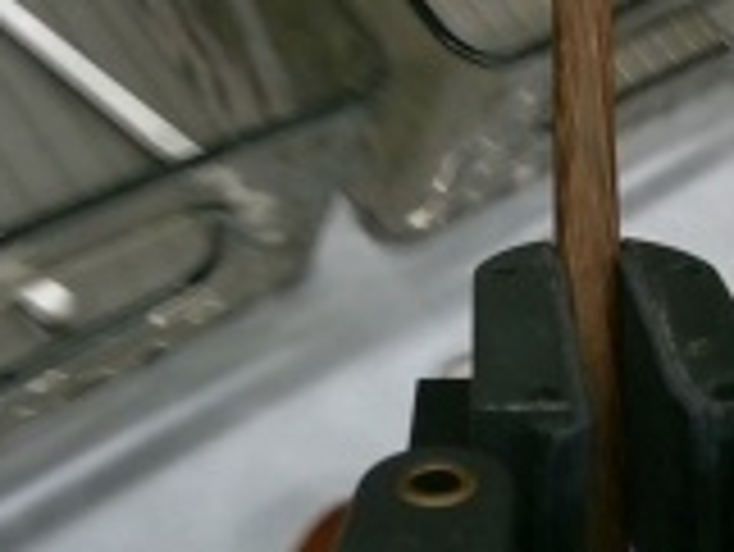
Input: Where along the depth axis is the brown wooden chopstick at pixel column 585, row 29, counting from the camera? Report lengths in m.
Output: Close to 0.099 meters.
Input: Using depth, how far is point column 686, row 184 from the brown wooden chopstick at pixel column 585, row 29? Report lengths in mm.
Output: Just about 196 millimeters.
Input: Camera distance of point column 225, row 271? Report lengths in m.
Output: I'd estimate 0.207 meters.
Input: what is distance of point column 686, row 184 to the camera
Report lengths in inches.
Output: Maybe 11.1 inches.
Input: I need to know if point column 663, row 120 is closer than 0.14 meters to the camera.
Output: No.
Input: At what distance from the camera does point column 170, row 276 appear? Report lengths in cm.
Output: Roughly 19.9 centimeters from the viewpoint.
